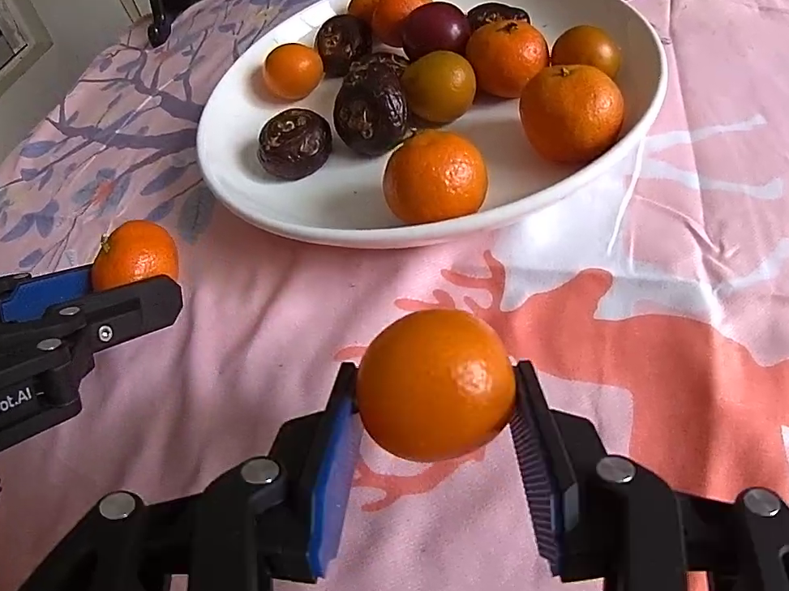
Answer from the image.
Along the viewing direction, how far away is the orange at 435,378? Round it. roughly 0.10 metres
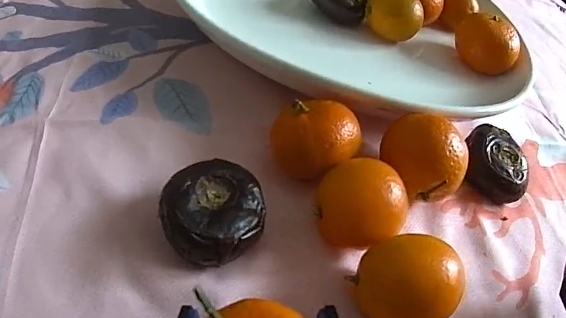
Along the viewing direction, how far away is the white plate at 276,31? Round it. roughly 0.22 metres
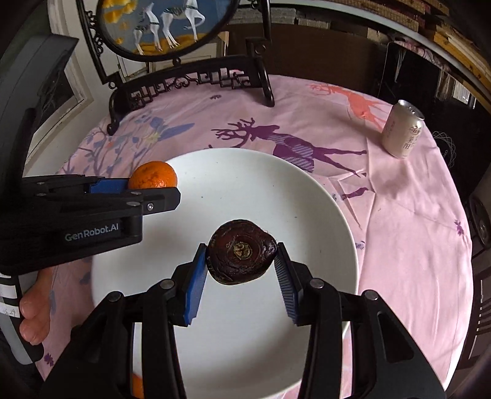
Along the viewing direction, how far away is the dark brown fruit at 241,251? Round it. roughly 0.11 metres
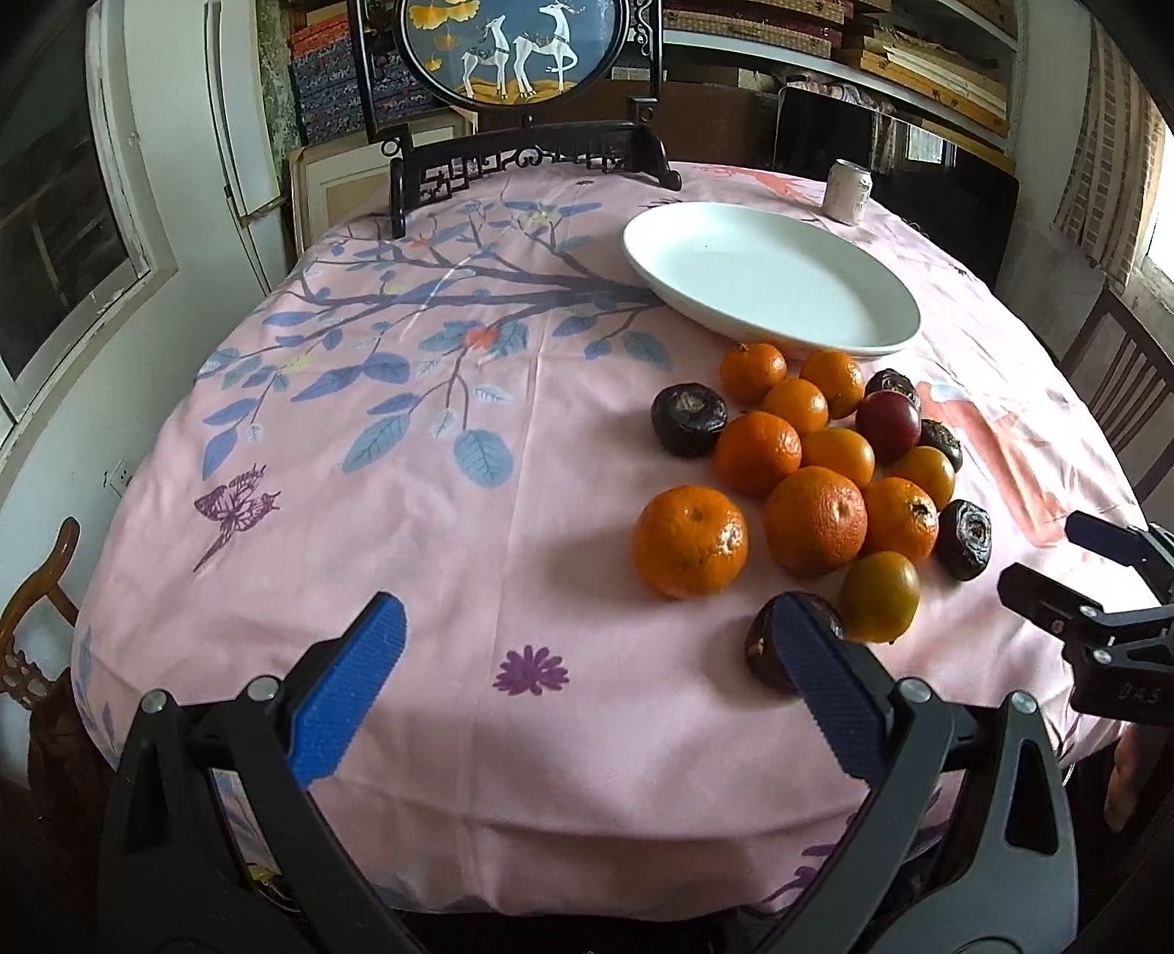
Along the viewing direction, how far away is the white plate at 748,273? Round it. roughly 0.34 metres
